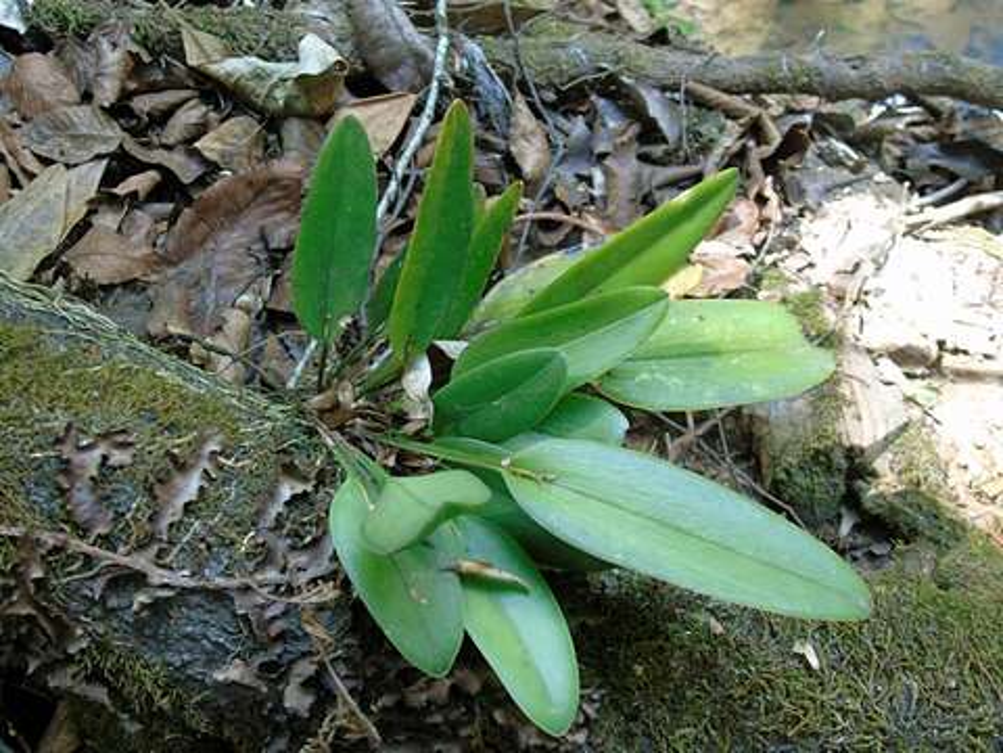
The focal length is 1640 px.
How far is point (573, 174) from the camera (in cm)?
88.1
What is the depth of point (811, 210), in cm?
88.9
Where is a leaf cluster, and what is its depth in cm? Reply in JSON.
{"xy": [544, 423], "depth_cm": 65.6}
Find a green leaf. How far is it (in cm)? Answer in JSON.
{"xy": [680, 528], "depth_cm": 58.9}
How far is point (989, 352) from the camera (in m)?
0.832
